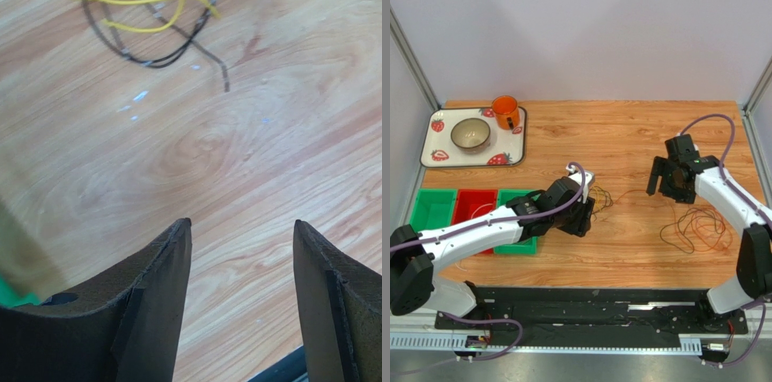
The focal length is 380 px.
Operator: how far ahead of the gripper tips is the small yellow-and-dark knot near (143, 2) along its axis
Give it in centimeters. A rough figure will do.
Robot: I'd say 14 centimetres.
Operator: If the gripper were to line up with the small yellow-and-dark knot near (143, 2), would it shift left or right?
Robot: Left, that's it.
